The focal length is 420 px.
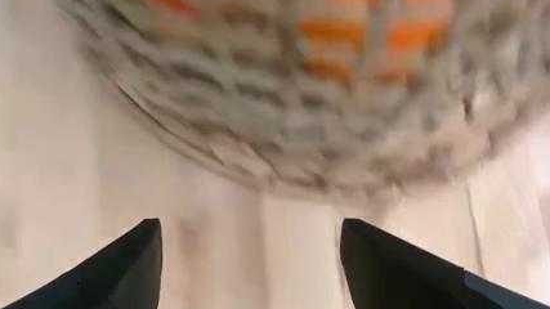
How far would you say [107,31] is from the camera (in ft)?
0.487

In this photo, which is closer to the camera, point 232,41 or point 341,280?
point 232,41

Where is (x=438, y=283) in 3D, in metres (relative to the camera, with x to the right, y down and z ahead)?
(0.027, 0.022, 0.074)

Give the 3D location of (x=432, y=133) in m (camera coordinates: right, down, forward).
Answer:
(0.092, -0.013, 0.264)

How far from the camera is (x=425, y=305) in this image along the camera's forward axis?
0.248 ft

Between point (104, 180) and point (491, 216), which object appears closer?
point (104, 180)

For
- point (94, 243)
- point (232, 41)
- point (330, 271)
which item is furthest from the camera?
point (330, 271)

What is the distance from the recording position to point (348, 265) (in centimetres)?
10.6

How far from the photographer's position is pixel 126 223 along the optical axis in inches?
9.01

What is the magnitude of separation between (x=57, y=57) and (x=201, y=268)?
0.151 m

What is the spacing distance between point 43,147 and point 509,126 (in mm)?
284

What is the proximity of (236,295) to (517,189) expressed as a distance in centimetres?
18.8

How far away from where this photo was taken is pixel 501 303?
0.224ft

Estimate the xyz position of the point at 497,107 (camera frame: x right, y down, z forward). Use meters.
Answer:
(0.136, -0.029, 0.280)

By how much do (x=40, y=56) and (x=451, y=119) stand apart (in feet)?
0.822

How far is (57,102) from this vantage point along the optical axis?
0.231 meters

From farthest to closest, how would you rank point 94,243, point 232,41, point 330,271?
point 330,271 > point 94,243 > point 232,41

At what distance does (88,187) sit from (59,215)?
0.022 metres

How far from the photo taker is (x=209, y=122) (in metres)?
0.211

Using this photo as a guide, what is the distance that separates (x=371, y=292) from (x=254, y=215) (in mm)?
156

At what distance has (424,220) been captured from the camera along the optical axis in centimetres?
26.8

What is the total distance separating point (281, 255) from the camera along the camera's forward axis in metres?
0.246

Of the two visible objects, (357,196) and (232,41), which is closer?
(232,41)
